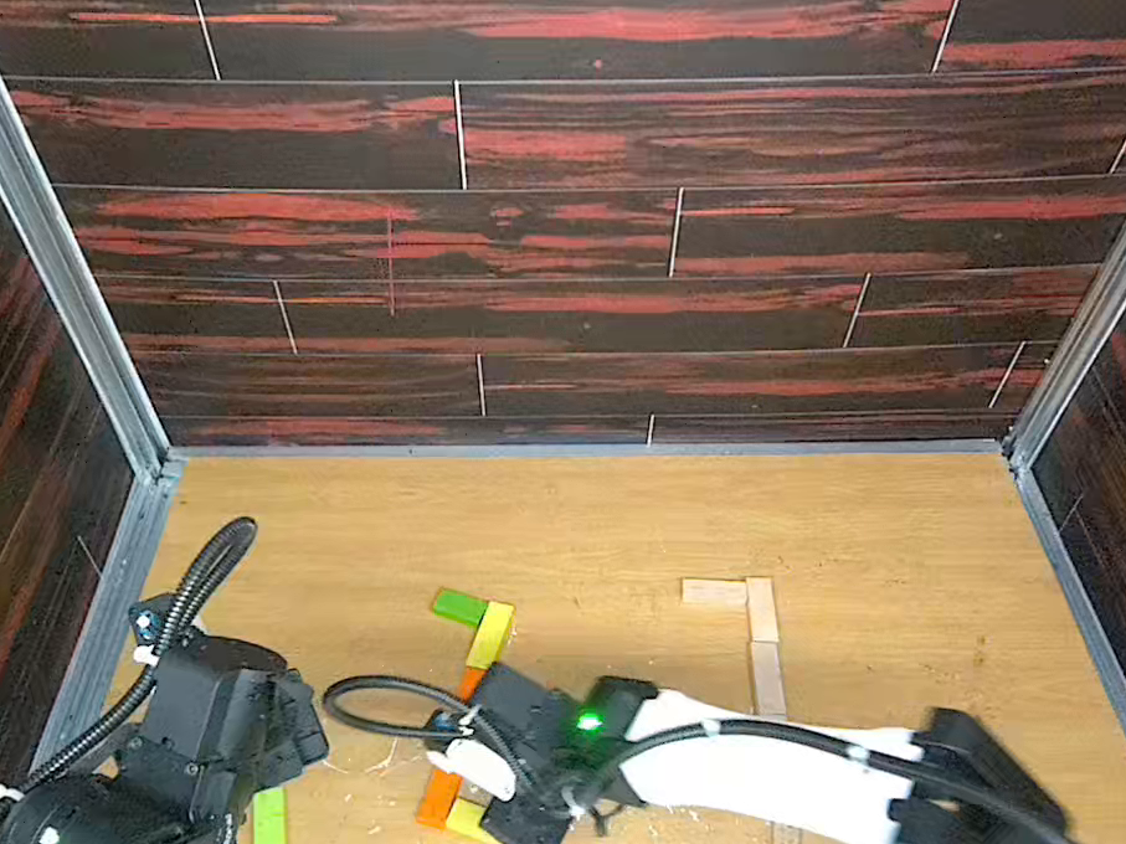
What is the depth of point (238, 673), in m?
0.496
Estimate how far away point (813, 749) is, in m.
0.525
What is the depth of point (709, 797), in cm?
55.0
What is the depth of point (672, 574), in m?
1.086
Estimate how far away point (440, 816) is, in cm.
90.0
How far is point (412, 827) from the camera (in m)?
0.898
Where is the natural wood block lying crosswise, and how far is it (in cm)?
(695, 592), 106.3 cm
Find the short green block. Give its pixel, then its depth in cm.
(453, 605), 106.8 cm
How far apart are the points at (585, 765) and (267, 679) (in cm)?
21.0
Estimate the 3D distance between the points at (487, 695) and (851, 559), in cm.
61.4
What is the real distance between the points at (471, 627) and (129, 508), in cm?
52.7
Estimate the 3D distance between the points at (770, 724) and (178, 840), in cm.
33.3
